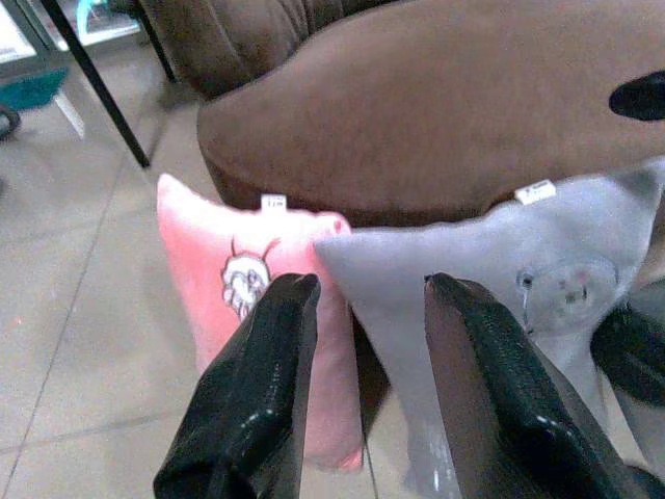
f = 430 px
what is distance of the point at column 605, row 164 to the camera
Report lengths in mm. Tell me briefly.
379 millimetres, roughly.

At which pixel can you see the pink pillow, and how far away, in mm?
column 234, row 282, 421 millimetres

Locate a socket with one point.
I don't see a socket.

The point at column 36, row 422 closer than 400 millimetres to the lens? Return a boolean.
false

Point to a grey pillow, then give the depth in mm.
column 488, row 265, 326 millimetres

